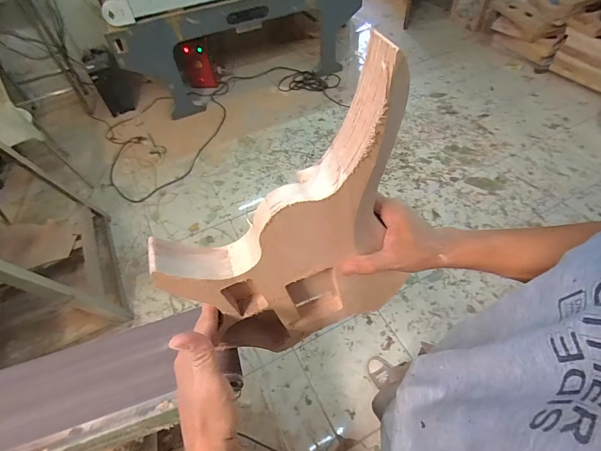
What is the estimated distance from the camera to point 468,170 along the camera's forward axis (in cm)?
191.0

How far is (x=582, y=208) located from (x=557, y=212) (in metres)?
0.13

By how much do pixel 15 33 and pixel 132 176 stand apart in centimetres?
112.2

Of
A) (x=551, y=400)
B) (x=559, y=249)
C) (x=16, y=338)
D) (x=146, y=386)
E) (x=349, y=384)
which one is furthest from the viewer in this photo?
(x=16, y=338)

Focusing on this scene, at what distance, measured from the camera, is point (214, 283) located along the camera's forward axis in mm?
327

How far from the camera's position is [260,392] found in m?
1.30

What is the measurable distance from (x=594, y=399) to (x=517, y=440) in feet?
0.18

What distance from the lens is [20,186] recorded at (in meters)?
2.05

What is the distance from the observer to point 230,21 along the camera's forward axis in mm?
2096

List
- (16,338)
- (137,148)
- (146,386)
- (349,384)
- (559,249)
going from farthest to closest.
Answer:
(137,148), (16,338), (349,384), (146,386), (559,249)

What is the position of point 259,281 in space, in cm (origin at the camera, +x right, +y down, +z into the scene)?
(-4.2, 5.8, 35.4)

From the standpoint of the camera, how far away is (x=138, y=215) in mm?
1868

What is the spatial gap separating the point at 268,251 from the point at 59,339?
1.57 meters

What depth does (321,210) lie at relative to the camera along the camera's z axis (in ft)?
0.99

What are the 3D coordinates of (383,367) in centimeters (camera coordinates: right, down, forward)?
(31.8, 54.3, 128.4)

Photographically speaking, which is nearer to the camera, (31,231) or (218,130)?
(31,231)

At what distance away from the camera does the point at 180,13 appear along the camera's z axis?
1.93 metres

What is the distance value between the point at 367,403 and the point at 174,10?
2.19 metres

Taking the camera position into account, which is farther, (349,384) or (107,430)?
(349,384)

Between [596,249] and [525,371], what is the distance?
0.10 metres

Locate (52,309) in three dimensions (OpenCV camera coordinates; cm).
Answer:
(-110.7, 37.4, 155.3)

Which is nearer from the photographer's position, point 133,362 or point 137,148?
point 133,362

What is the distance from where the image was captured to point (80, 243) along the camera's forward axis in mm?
1582
